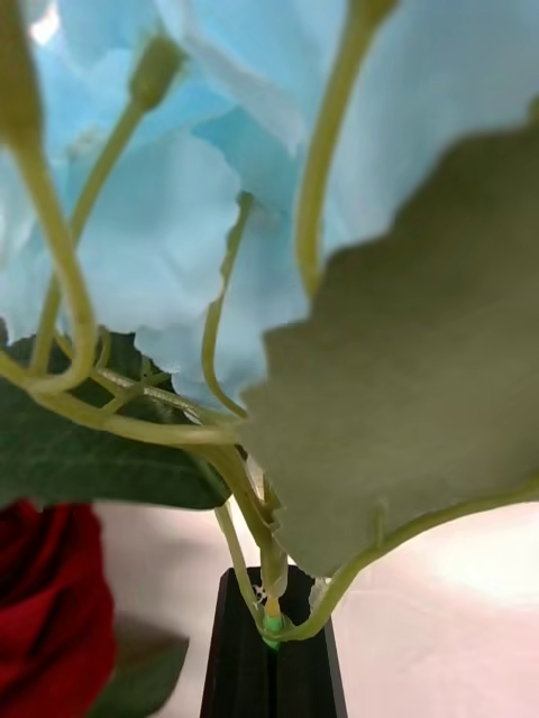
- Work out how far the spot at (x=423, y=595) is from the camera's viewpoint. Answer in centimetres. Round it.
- Approx. 13 cm.
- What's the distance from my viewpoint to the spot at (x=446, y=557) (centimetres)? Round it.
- Approx. 13 cm.
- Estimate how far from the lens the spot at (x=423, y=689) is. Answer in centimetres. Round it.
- Approx. 13 cm.
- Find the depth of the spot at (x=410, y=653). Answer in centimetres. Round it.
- Approx. 13 cm.
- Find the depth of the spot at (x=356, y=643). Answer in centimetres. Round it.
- Approx. 14 cm.
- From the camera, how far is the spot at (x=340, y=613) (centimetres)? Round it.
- Approx. 14 cm.
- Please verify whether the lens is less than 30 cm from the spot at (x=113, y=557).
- Yes.
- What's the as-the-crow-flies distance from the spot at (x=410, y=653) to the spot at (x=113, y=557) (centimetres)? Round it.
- Approx. 10 cm.
